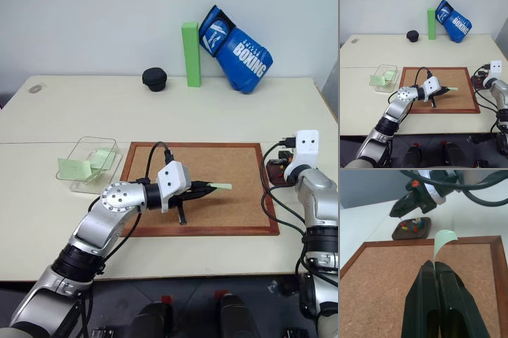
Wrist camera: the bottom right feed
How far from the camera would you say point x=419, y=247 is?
28 cm
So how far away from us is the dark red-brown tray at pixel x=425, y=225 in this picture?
32 cm
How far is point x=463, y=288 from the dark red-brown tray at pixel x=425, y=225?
27 cm
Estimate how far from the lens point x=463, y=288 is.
7 cm
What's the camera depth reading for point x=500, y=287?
17 cm
